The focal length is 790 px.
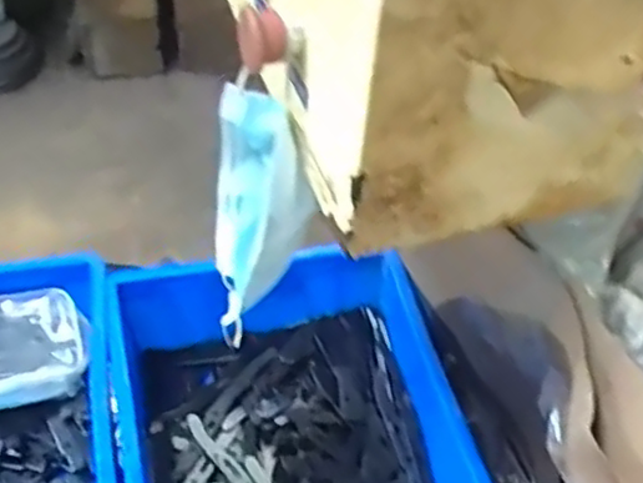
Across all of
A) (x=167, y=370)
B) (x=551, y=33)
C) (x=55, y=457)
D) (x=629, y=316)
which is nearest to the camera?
(x=551, y=33)

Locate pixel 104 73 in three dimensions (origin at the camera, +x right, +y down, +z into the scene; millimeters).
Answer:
(-611, -467, 2215)

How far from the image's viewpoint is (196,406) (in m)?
0.783

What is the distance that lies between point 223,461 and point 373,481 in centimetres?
14.1

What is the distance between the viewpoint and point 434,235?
468 millimetres

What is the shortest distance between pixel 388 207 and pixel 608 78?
130mm

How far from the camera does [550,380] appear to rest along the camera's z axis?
606 mm

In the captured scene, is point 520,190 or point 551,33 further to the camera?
point 520,190

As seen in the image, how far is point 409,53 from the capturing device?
1.176ft

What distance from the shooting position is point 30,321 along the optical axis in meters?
0.777

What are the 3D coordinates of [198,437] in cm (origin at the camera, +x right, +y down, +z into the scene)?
(-11.9, 18.9, 75.1)

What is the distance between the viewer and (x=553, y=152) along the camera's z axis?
446 millimetres

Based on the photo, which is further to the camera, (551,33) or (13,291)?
(13,291)

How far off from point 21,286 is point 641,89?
1.990 ft

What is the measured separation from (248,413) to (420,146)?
0.448m

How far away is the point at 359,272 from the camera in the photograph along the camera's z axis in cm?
83.8

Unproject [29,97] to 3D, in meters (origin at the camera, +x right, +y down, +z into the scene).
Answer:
(-0.733, -0.355, 1.972)

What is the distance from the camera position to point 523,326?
0.615 meters

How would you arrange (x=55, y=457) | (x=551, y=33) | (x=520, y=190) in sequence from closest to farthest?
(x=551, y=33), (x=520, y=190), (x=55, y=457)

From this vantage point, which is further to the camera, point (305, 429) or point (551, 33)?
point (305, 429)

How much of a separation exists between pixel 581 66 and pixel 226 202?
285 millimetres

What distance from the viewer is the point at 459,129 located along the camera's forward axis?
0.402 metres

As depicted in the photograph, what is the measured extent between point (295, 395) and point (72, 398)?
0.219 meters
